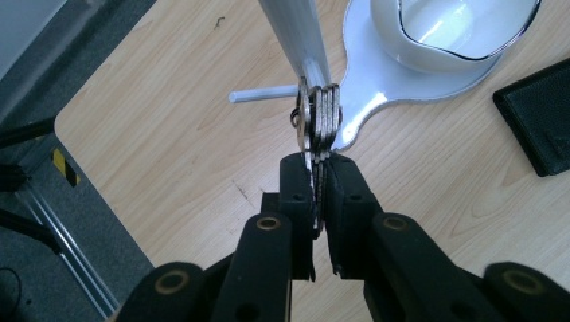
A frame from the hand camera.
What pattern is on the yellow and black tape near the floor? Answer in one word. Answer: Striped
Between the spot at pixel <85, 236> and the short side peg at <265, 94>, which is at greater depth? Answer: spot at pixel <85, 236>
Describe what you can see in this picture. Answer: Your black gripper jaws are around a bunch of metal keys or rings by a pale post with a side peg, above a wooden table holding a white dish and a black wallet-like item.
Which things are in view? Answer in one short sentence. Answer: I can see a post with a side peg, a bunch of metal keys or rings, a white dish, a white spoon-shaped holder, a black wallet-like item and a wooden table.
